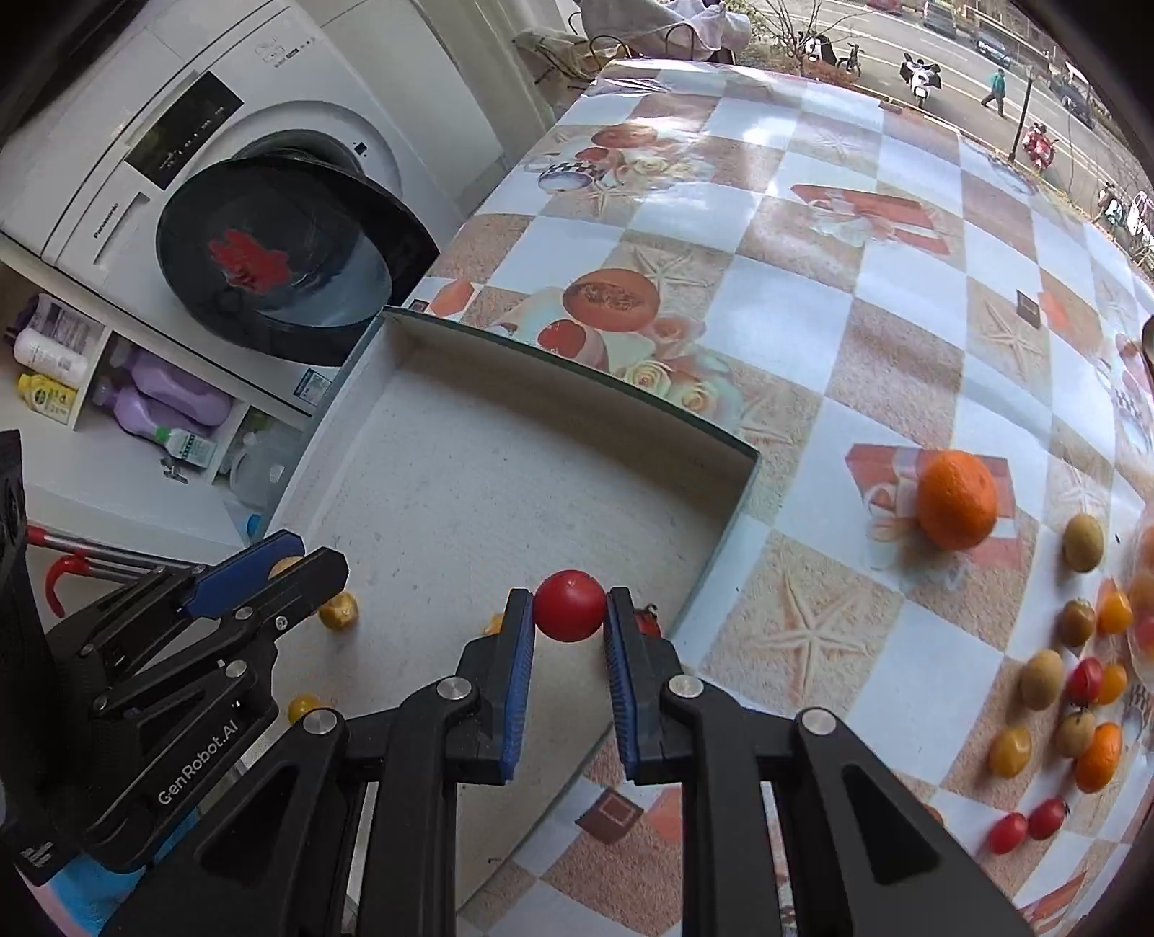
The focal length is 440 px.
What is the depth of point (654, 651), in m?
0.09
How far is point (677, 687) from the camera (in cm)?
7.7
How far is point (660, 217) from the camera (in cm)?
22.1
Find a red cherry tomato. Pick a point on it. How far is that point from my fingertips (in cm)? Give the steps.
Where the fingertips would meet: at (569, 614), depth ≈ 12.9 cm
Red cherry tomato: at (570, 600), depth ≈ 11.2 cm
Forward = object depth - fingertip depth = 11.2 - 12.9 = -1.7 cm
Right of the fingertips ≈ 0.0 cm
Down from the fingertips ≈ -0.9 cm
Straight-line distance = sqrt(forward^2 + right^2 + down^2) = sqrt((-1.7)^2 + 0.0^2 + (-0.9)^2) = 1.9 cm
